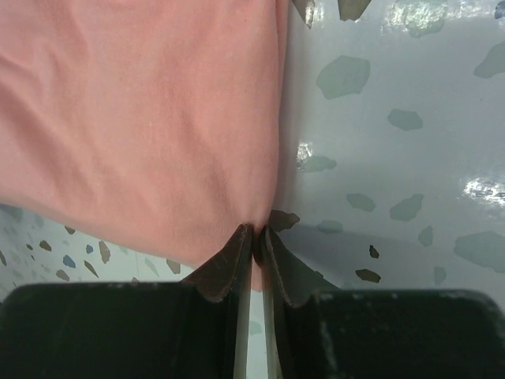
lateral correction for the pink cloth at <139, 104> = left
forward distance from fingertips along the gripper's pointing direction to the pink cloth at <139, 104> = 0.05 m
